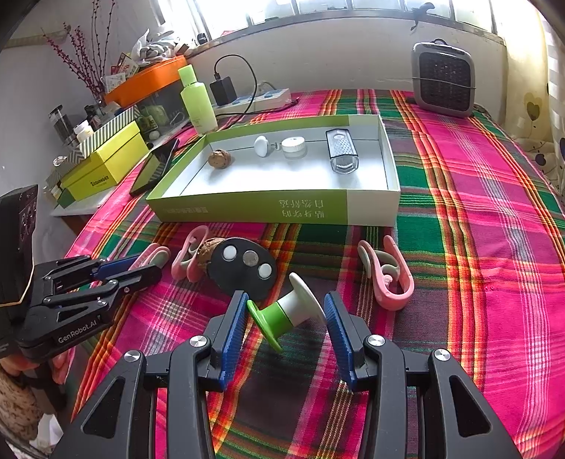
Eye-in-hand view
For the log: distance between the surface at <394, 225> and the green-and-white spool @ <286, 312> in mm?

108

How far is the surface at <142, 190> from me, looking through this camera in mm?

317

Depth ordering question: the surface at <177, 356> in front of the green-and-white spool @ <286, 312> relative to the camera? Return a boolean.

True

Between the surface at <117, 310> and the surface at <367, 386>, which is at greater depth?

surface at <117, 310>

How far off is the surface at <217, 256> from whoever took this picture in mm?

144

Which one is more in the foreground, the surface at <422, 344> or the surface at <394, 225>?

surface at <422, 344>

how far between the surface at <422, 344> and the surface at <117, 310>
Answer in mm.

248

